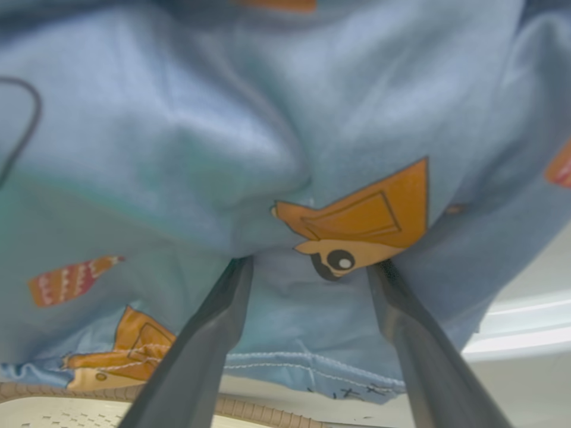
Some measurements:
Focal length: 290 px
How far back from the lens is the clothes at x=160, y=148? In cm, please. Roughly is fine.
Estimated at 7 cm.
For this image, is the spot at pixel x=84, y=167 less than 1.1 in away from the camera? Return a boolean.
false
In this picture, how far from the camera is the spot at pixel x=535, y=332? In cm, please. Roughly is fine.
I'd estimate 11 cm.
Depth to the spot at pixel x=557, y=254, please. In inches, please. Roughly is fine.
4 in, roughly.
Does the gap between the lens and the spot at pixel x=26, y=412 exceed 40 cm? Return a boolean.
false
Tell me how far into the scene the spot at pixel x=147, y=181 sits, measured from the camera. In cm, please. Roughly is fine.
Looks like 7 cm.
